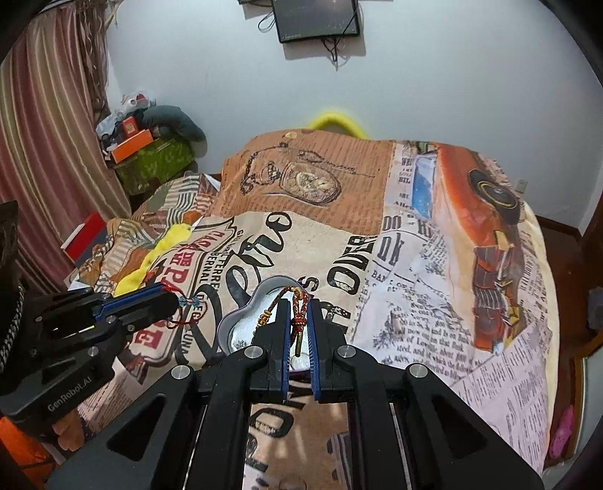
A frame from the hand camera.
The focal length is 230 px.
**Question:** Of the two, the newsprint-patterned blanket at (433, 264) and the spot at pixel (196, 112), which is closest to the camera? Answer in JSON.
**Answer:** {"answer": "newsprint-patterned blanket at (433, 264)"}

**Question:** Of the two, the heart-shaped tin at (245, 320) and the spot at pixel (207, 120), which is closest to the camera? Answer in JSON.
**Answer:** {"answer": "heart-shaped tin at (245, 320)"}

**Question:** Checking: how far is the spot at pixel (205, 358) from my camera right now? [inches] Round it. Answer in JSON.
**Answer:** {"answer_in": 9}

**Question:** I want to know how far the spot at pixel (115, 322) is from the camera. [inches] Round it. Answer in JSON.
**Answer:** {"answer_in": 4}

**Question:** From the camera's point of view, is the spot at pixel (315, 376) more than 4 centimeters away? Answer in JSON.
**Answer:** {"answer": true}

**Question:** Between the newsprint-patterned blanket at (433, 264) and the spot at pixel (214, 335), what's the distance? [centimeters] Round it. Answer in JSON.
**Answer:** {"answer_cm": 30}

